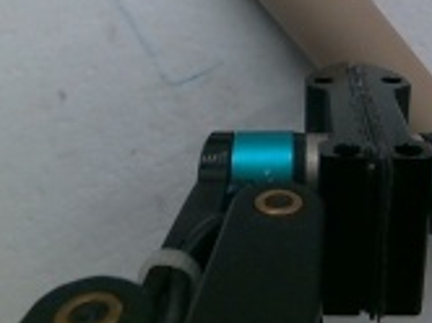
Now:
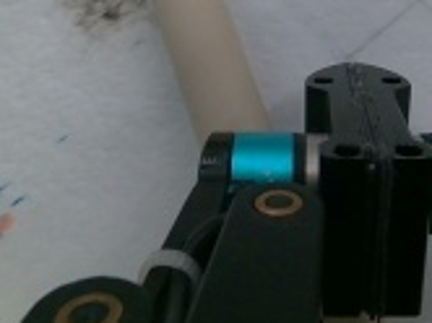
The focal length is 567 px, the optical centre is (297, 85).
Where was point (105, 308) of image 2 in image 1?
on the gripper
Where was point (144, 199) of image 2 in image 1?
out of view
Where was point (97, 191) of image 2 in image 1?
out of view
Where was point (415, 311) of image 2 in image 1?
on the gripper
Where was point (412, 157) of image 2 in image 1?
on the gripper
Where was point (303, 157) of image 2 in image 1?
on the gripper
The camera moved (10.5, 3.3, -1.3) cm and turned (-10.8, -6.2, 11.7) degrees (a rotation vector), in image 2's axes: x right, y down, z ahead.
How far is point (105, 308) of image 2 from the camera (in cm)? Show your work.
Match in image 1: it moves with the camera, so can't triangulate
Depth ~ 5.6 cm
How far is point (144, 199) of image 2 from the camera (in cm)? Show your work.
Match in image 1: out of view, so can't triangulate
Depth ~ 11.4 cm
